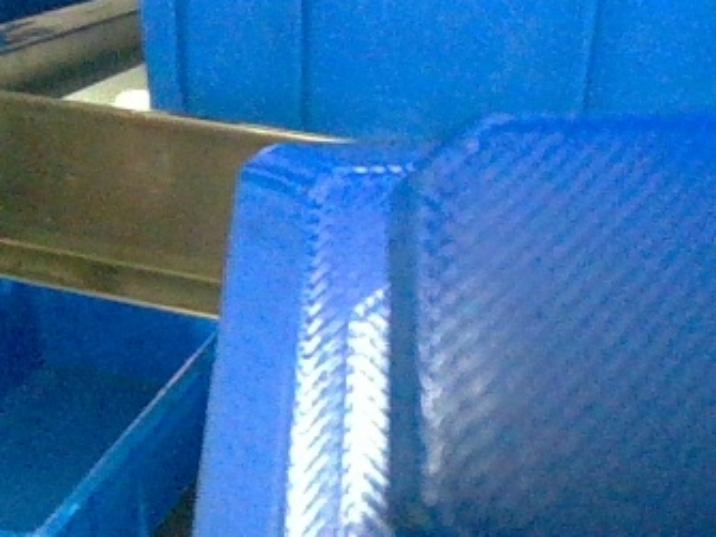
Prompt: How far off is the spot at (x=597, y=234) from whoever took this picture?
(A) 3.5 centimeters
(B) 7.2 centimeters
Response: (B) 7.2 centimeters

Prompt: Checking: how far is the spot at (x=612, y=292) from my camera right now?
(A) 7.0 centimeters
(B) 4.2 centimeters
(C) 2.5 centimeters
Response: (A) 7.0 centimeters

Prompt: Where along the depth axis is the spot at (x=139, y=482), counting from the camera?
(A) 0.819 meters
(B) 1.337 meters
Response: (A) 0.819 meters

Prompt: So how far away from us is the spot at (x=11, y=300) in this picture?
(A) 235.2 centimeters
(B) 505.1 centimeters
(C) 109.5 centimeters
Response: (C) 109.5 centimeters

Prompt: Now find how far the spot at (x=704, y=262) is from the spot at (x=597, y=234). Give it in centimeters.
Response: 0.9 centimeters.

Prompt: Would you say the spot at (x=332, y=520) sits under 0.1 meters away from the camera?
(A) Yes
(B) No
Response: (A) Yes

